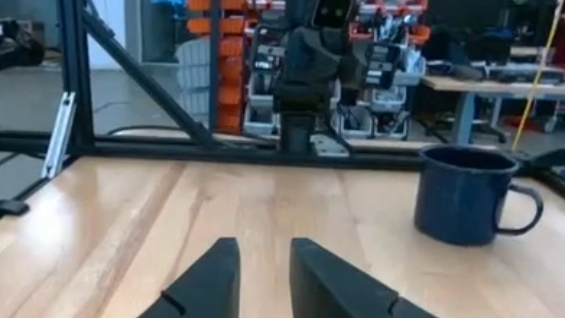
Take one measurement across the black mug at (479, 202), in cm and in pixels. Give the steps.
Real size: about 11.2 cm
Edge pixels: (475, 245), (485, 148)
Size in pixels = sqrt((485 - 475)^2 + (245 - 148)^2) = 98 px
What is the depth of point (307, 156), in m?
0.74
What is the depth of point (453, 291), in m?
0.42
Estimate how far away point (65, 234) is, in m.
0.51
